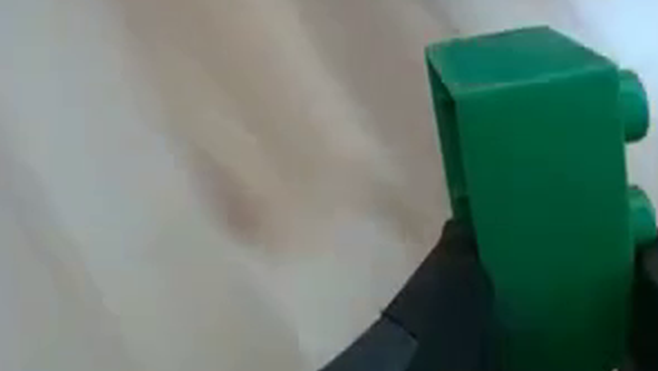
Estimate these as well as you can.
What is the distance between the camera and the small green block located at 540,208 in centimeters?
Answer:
Roughly 8.2cm
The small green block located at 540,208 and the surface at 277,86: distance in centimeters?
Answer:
Roughly 13.4cm
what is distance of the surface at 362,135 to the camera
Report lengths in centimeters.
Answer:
Roughly 19.7cm
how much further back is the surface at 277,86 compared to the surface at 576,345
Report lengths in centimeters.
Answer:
Roughly 11.9cm
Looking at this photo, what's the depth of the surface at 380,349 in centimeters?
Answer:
Roughly 6.9cm
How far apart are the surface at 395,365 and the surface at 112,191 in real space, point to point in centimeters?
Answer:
Roughly 17.2cm
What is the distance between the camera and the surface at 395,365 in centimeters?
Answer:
Roughly 6.6cm
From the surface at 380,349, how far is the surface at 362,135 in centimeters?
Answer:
Roughly 13.1cm
